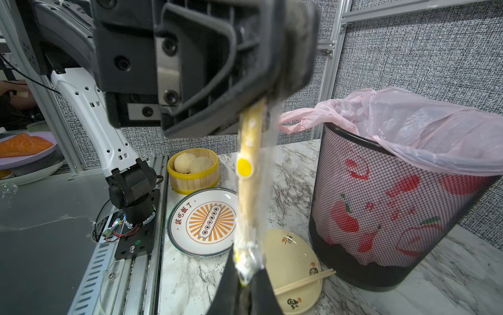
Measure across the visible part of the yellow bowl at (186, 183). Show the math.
Real size ≈ 15.5 cm
Edges: (169, 177), (219, 162)
Apparent size = sqrt((219 - 169)^2 + (177 - 162)^2) = 52 px
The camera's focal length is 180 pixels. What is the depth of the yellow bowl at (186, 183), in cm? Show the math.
Depth = focal length * real size / apparent size = 180 * 15.5 / 52 = 53.7 cm
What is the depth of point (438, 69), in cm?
48.0
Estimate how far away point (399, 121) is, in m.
0.33
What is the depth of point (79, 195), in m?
0.53
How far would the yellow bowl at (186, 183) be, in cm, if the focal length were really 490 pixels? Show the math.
Depth = focal length * real size / apparent size = 490 * 15.5 / 52 = 146.1 cm
